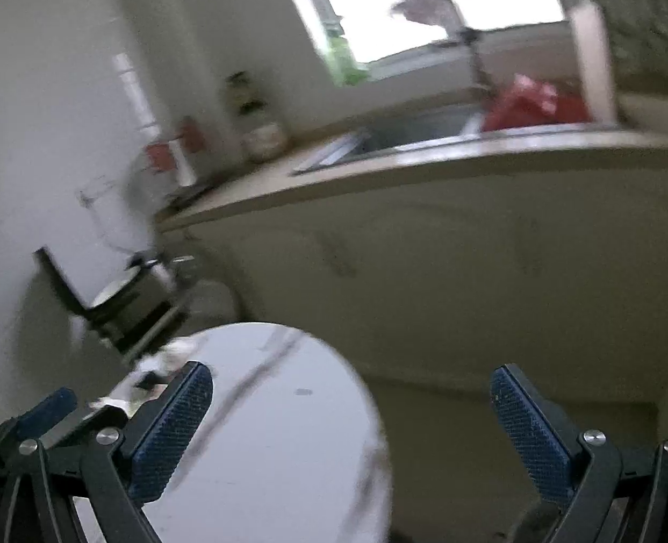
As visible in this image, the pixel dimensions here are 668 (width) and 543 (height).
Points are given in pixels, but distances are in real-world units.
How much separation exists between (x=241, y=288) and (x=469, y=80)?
1017 mm

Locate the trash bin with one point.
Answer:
(529,533)

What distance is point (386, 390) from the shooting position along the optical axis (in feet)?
3.435

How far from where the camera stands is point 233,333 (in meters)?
0.494

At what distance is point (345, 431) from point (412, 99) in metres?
1.019

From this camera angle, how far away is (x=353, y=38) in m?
0.981

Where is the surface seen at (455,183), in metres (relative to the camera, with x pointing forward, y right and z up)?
(0.519, 0.205, 0.150)

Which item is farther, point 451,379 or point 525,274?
point 451,379

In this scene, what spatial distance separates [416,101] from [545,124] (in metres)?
0.551

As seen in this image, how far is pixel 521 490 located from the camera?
600mm

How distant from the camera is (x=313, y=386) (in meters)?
0.344

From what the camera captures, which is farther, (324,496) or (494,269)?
(494,269)

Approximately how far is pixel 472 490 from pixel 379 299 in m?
0.573

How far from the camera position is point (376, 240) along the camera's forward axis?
69.0 cm

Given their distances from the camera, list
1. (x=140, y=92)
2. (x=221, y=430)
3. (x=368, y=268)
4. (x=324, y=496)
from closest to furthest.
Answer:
(x=324, y=496), (x=221, y=430), (x=368, y=268), (x=140, y=92)

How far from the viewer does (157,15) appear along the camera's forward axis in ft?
3.094

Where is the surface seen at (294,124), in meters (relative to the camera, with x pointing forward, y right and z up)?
(1.222, -0.159, 0.583)

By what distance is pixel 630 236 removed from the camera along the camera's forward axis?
0.385 metres
